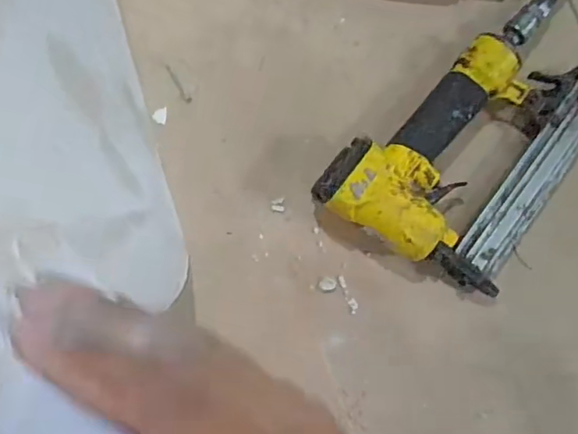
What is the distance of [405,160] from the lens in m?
0.459

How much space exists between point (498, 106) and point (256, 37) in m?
0.227

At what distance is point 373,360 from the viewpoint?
0.486 m

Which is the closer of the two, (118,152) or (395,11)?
(118,152)

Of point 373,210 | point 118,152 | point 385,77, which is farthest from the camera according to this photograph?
point 385,77

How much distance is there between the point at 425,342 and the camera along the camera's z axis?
494 mm

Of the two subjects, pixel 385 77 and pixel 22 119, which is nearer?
pixel 22 119

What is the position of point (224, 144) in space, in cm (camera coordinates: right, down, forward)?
(-5.7, -6.4, 50.2)

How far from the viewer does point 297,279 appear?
1.620 feet

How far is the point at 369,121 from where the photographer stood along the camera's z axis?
494mm

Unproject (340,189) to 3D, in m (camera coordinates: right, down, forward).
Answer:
(0.040, -0.022, 0.444)

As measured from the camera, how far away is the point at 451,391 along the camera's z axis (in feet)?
1.623

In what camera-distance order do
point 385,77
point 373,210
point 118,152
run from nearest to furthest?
point 118,152, point 373,210, point 385,77

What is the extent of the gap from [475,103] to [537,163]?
7.5 cm

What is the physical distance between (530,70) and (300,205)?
235 mm

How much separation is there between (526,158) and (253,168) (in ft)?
0.775

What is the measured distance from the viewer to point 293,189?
1.639 ft

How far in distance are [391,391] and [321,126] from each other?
0.783ft

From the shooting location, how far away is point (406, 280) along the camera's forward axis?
49.4cm

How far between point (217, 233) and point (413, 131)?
0.623ft

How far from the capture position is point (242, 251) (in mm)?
495

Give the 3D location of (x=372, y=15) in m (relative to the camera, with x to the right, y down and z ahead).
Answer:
(0.075, -0.182, 0.509)

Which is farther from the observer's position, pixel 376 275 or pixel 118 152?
pixel 376 275
